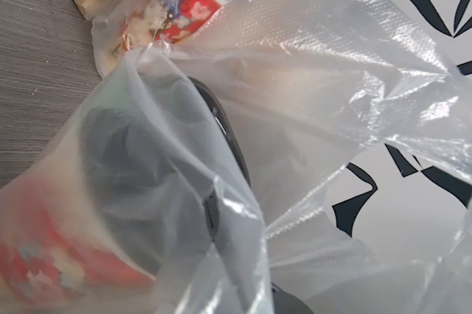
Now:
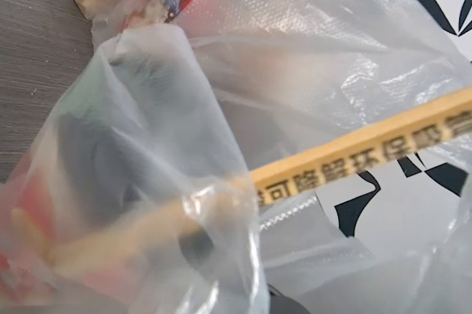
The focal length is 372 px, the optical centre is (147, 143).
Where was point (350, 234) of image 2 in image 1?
[349, 232]
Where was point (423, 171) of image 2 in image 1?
[419, 170]
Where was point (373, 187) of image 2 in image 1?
[370, 187]
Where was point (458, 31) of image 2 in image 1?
[453, 32]
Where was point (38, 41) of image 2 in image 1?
[39, 41]
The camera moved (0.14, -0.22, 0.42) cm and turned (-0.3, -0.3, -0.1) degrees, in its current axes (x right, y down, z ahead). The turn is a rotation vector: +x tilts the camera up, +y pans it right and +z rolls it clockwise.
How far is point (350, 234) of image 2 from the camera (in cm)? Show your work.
In image 1: (349, 232)
Lens distortion: small, but non-square pixels can throw off triangulation
Depth ≈ 69.8 cm
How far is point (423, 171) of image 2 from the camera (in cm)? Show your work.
In image 1: (419, 170)
Lens distortion: small
Without the rotation = (419, 170) rotated by (0.3, 0.3, 0.1) degrees = (422, 169)
Parallax in y = 169 - 171 = -2 px, too small to triangulate
Depth ≈ 62.1 cm
